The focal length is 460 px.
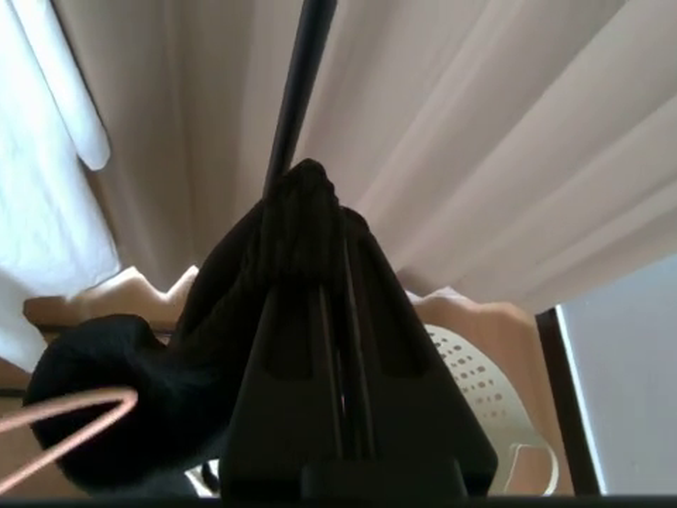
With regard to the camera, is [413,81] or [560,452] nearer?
[413,81]

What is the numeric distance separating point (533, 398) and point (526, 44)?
113.4 centimetres

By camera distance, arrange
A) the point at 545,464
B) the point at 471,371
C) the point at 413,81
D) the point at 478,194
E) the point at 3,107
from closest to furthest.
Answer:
the point at 3,107 < the point at 413,81 < the point at 478,194 < the point at 471,371 < the point at 545,464

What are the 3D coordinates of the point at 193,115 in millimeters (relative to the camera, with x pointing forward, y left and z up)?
(690, 221, 214)

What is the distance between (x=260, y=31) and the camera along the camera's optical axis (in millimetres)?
511

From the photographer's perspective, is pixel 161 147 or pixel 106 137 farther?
pixel 161 147

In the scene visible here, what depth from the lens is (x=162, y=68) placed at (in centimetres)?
60.1

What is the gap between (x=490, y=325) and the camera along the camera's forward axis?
147.7 centimetres

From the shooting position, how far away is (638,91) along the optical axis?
64.0cm

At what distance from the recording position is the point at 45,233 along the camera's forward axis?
66.8 cm

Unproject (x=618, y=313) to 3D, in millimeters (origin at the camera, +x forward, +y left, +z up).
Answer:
(1241, -712, -153)

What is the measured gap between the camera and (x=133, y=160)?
27.14 inches

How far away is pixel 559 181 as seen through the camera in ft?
2.762

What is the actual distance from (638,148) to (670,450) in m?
0.741

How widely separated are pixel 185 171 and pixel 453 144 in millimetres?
480

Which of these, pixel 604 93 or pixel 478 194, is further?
pixel 478 194

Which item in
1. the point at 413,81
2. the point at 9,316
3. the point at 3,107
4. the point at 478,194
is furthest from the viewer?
the point at 478,194

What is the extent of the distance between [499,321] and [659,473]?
530mm

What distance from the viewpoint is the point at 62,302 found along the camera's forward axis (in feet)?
3.771

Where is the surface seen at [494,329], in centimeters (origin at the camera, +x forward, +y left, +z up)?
(147.6, -48.0, -23.3)

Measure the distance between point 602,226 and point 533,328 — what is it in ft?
1.905

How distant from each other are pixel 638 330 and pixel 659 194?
43.2cm

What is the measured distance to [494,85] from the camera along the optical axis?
0.629 m
